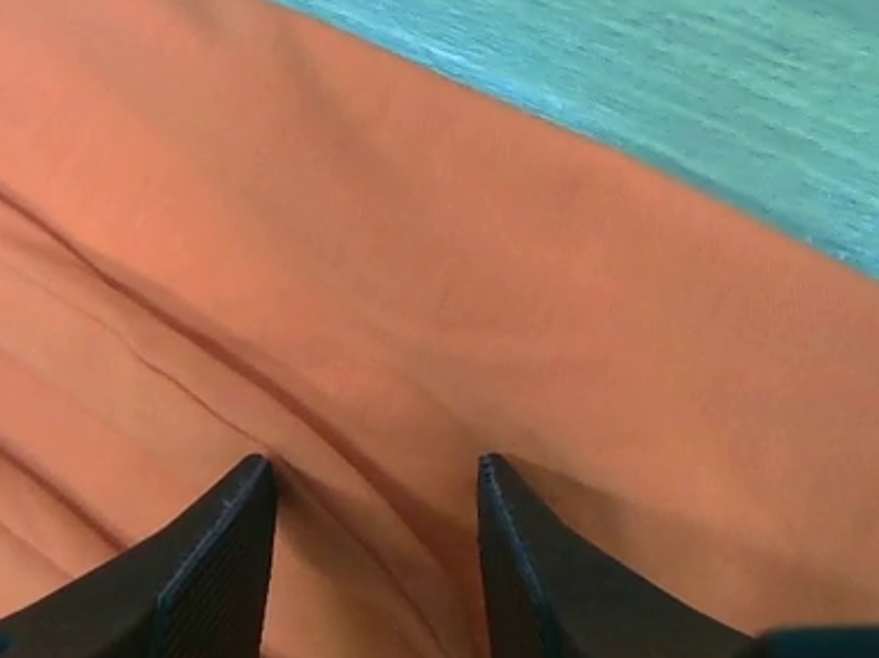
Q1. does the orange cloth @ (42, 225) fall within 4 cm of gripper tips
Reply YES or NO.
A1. NO

